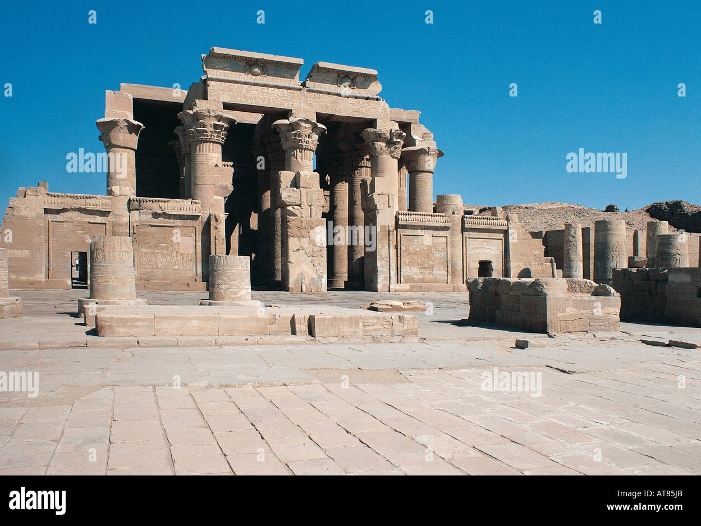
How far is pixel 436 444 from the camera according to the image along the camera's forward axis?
12.4ft

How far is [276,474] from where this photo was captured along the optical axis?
3127mm

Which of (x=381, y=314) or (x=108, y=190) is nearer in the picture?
(x=381, y=314)

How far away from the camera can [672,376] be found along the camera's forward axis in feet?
21.0

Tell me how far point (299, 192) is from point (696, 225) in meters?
36.1

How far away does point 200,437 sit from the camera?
3792mm

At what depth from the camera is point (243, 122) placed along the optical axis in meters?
28.0

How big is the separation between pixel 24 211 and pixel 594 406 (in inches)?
796

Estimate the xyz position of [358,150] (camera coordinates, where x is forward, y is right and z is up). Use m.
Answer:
(28.33, 0.41, 5.87)

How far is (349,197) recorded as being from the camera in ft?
95.5

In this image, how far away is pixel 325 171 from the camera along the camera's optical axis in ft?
102

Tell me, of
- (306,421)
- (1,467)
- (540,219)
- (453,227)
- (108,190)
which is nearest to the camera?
(1,467)

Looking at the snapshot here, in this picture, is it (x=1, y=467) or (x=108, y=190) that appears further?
(x=108, y=190)

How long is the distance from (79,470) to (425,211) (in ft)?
82.7

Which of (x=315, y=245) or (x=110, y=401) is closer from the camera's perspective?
(x=110, y=401)

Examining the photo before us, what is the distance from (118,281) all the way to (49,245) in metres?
9.70

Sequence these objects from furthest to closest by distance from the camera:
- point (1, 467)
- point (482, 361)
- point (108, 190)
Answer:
point (108, 190), point (482, 361), point (1, 467)

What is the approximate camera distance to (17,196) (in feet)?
63.7

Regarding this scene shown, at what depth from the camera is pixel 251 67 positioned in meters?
22.9

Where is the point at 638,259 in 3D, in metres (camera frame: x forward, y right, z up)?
(26.03, 13.71, 0.19)

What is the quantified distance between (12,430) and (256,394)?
1.99 metres

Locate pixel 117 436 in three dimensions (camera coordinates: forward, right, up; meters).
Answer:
(3.76, -1.62, -1.20)
